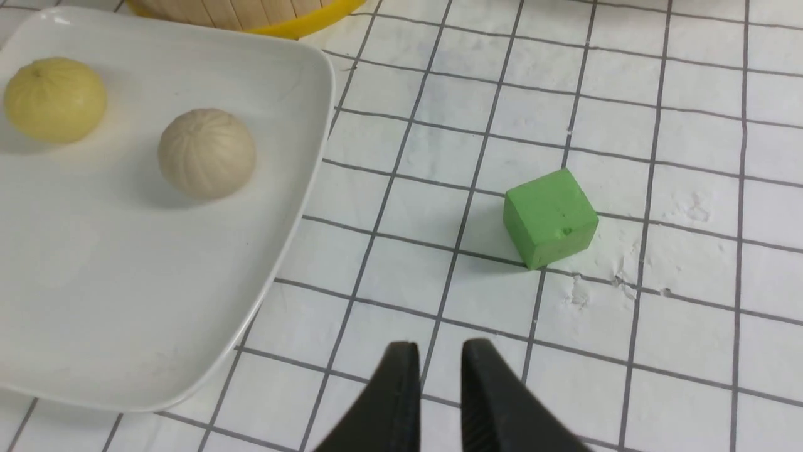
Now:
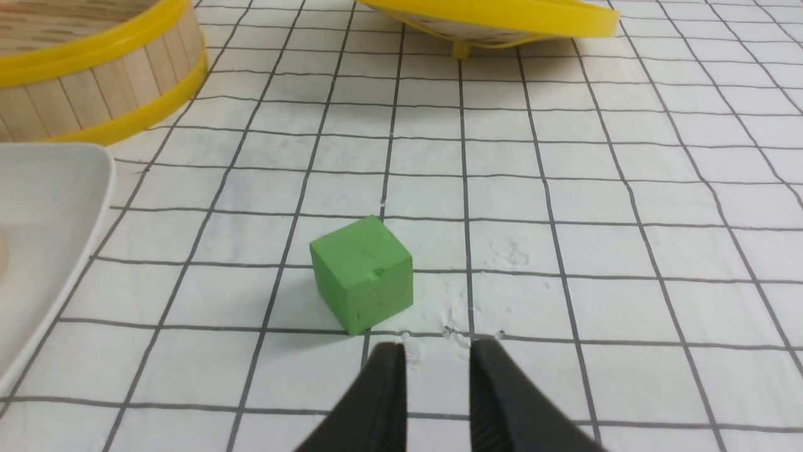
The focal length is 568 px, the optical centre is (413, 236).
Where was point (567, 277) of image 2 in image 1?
[743, 242]
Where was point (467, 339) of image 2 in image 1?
[633, 291]
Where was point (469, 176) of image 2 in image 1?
[663, 107]
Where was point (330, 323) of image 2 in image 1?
[513, 255]
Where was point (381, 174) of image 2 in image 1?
[572, 95]
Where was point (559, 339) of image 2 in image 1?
[720, 305]
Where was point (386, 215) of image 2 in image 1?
[572, 145]
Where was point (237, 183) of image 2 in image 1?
[433, 92]
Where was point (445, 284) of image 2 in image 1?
[620, 231]
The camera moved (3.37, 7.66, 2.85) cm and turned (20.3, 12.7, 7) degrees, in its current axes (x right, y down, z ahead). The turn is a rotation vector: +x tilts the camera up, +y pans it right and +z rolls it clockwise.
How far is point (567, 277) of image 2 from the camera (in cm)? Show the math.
Same point in image 1: (743, 242)
Lens distortion: small
Without the rotation = (743, 242) rotated by (-20.3, -12.7, -7) degrees = (614, 410)
Disparity in y = 410 - 277 = 133 px
Pixels from centre = 410 - 236 = 174 px
Depth = (focal length * move down - pixels from centre * move ahead) / disparity = (568 * 7.66 - 174 * 2.85) / 133 = (4350.88 - 495.9) / 133 = 3854.98 / 133 = 29.0 cm
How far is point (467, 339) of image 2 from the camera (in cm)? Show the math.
Same point in image 1: (633, 291)
Lens distortion: small
Without the rotation = (633, 291) rotated by (-20.3, -12.7, -7) degrees = (528, 479)
Disparity in y = 479 - 339 = 140 px
Pixels from centre = 479 - 236 = 243 px
Depth = (focal length * move down - pixels from centre * move ahead) / disparity = (568 * 7.66 - 243 * 2.85) / 140 = (4350.88 - 692.55) / 140 = 3658.33 / 140 = 26.1 cm
